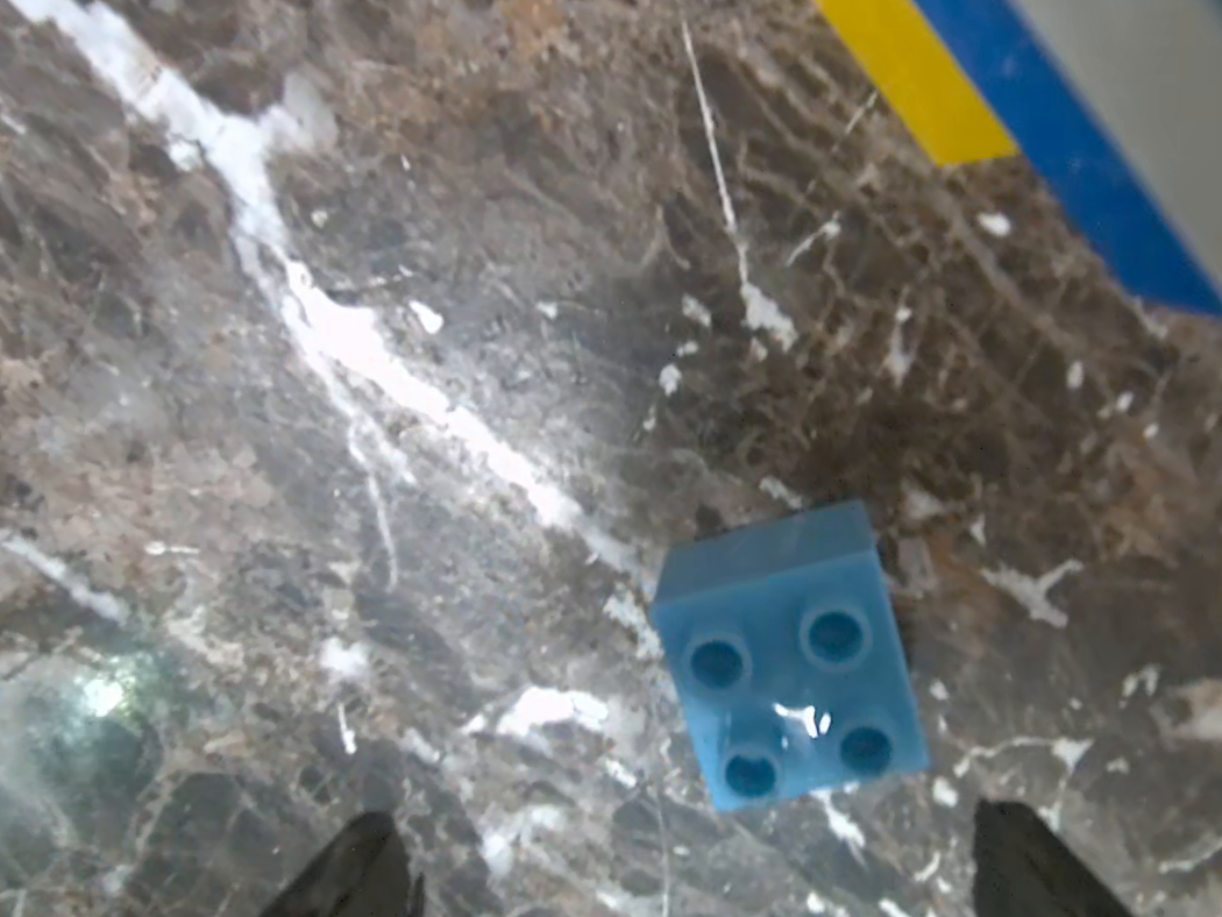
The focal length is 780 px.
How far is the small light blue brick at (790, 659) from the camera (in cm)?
10.4
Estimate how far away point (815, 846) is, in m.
0.137
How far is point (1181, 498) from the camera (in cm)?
11.6
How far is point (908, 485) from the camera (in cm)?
12.0
